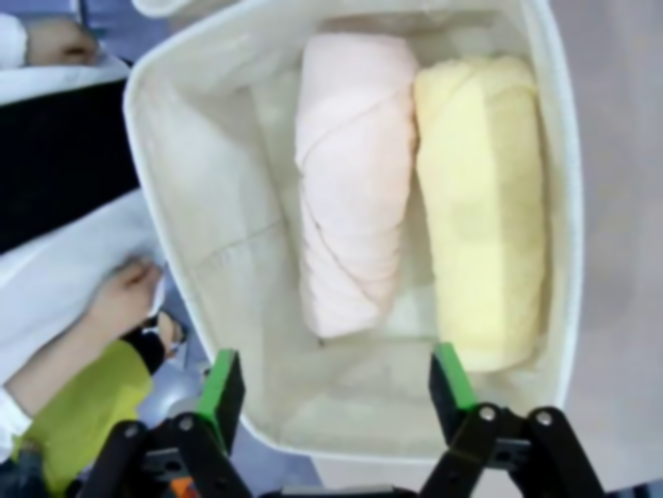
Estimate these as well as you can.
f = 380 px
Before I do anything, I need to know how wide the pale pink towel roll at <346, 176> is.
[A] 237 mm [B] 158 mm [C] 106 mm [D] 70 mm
D
